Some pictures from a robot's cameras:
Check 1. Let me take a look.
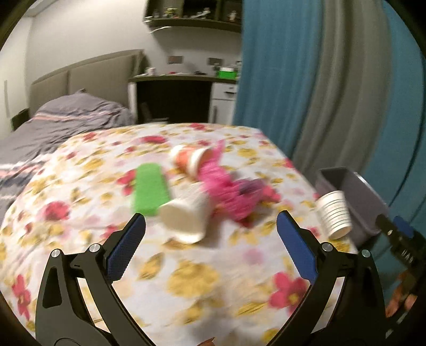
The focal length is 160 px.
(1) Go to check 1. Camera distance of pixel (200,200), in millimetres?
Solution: 216
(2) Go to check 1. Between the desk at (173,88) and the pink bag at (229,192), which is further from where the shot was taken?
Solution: desk
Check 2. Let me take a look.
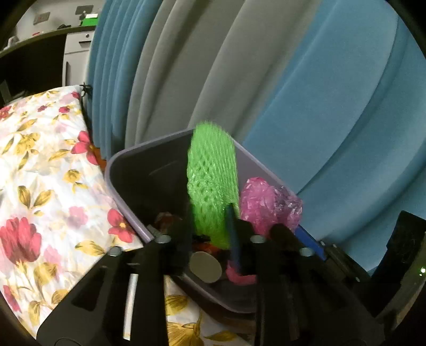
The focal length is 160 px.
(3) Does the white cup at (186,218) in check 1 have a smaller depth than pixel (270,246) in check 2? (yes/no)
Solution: no
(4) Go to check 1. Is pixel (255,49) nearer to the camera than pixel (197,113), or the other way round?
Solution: pixel (255,49)
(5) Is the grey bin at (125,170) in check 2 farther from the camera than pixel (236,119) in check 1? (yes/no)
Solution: no
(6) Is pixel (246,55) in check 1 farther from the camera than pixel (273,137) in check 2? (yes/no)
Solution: yes
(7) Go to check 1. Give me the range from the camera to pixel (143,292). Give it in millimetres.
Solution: 144
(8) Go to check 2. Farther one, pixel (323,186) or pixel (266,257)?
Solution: pixel (323,186)
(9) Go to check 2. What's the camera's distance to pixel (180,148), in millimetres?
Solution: 267
